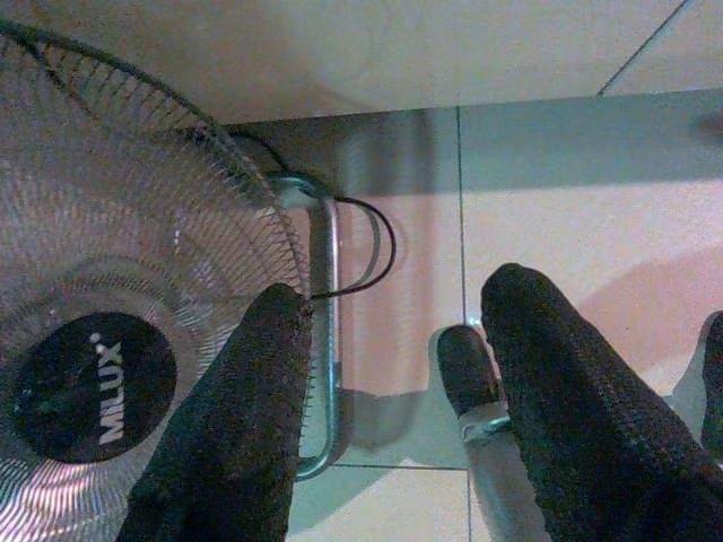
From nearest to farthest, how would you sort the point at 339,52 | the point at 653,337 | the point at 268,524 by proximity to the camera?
the point at 268,524 < the point at 339,52 < the point at 653,337

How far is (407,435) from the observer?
601 mm

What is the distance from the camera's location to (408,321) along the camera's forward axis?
613 mm

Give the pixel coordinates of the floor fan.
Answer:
[106,339]

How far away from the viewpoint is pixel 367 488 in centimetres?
60.4

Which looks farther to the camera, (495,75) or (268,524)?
(495,75)

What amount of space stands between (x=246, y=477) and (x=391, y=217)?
576mm

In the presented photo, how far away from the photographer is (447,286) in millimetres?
611

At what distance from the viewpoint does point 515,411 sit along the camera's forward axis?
0.271 ft

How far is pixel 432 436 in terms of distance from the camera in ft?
1.959

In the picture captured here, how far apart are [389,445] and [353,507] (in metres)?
0.096

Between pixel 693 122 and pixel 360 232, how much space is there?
0.453m

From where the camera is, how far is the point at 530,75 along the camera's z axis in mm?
472

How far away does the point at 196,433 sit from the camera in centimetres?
6.2

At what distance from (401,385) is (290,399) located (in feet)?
1.805

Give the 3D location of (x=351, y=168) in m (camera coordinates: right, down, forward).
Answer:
(-0.016, -0.138, 0.638)

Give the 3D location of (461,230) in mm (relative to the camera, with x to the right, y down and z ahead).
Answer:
(132, -50, 616)

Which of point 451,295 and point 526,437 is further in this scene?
point 451,295
